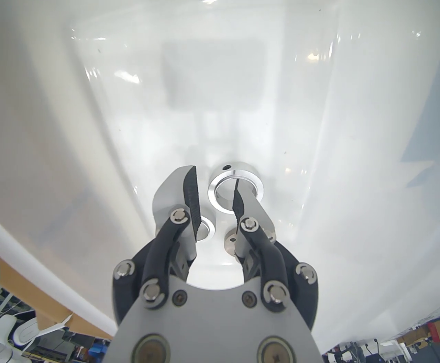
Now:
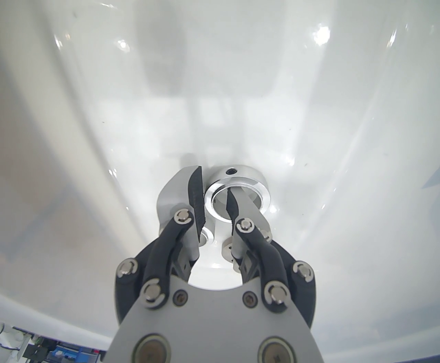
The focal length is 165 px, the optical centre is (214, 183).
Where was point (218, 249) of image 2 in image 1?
[221, 244]
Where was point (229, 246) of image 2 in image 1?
[231, 239]
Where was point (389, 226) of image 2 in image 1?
[373, 206]
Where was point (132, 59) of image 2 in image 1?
[143, 82]
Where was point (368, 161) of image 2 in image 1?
[337, 146]
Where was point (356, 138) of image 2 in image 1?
[323, 127]
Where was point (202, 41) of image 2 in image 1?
[193, 65]
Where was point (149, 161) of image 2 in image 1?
[157, 161]
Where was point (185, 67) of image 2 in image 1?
[182, 85]
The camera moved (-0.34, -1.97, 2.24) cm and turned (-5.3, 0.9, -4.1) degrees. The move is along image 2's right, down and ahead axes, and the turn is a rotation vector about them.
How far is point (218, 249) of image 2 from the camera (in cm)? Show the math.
In image 1: (221, 244)
Lens distortion: small
With the camera's turn undone = (221, 244) rotated by (5.3, -0.9, 4.1) degrees = (215, 227)
Disparity in y = 227 - 249 = -22 px
Pixels from centre = 227 - 183 = 44 px
Depth = (focal length * move down - pixels from centre * move ahead) / disparity = (165 * (-1.97) - 44 * 2.24) / (-22) = (-325.05 - 98.56) / (-22) = -423.61 / (-22) = 19.3 cm
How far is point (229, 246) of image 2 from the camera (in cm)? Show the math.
In image 1: (231, 239)
Lens distortion: small
With the camera's turn undone = (231, 239) rotated by (5.3, -0.9, 4.1) degrees = (225, 223)
Disparity in y = 223 - 246 = -23 px
Pixels from centre = 223 - 183 = 40 px
Depth = (focal length * move down - pixels from centre * move ahead) / disparity = (165 * (-1.97) - 40 * 2.24) / (-23) = (-325.05 - 89.6) / (-23) = -414.65 / (-23) = 18.0 cm
